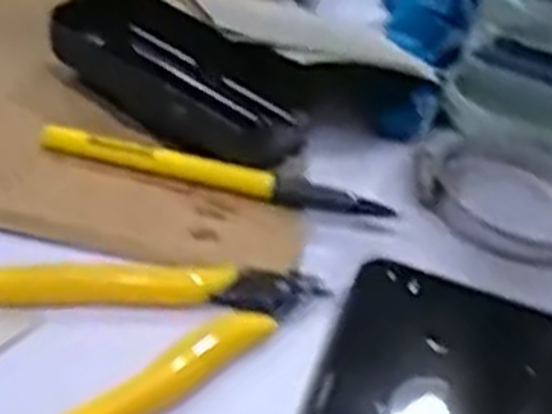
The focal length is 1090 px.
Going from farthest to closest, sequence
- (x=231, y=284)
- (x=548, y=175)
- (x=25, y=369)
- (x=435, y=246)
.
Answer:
(x=548, y=175) > (x=435, y=246) > (x=231, y=284) > (x=25, y=369)

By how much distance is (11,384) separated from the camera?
31.7 centimetres

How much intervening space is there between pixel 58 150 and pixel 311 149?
4.04 inches

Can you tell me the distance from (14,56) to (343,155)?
0.462 feet

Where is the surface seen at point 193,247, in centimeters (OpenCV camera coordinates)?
(-2.8, 1.4, 37.3)

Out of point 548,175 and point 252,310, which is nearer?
point 252,310

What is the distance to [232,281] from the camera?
1.182 feet

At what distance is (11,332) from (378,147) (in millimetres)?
181

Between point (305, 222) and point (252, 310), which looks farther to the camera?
point (305, 222)

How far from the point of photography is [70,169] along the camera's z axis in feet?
1.28

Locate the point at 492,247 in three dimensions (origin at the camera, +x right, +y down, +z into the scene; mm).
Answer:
(80, 15, 414)

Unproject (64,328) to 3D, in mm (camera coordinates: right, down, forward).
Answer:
(-66, 38, 338)

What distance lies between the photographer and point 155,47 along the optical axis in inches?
17.73

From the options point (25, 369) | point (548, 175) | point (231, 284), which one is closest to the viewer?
point (25, 369)

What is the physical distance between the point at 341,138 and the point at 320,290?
0.313 ft

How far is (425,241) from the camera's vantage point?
0.40 metres

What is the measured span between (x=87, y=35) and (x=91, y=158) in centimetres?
7.1

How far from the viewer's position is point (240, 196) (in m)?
0.40

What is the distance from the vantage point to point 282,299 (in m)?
0.36

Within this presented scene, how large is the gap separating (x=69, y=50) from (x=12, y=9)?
1.81 inches

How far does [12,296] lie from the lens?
1.125ft

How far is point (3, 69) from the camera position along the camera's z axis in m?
0.43
